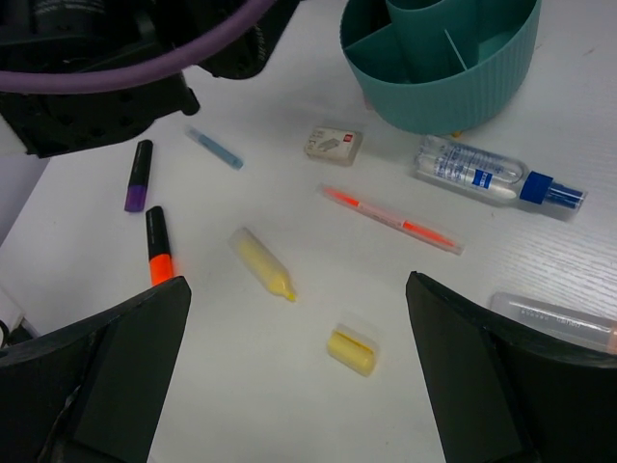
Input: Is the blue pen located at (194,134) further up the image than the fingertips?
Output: Yes.
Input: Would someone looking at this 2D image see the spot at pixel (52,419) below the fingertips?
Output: Yes.
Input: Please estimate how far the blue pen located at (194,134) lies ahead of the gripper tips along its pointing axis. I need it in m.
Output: Approx. 0.339m.
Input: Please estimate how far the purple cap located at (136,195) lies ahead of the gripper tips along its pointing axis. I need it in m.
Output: Approx. 0.275m.
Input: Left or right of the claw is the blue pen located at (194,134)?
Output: Left.
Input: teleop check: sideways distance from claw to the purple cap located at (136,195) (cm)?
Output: Left by 22.0cm.
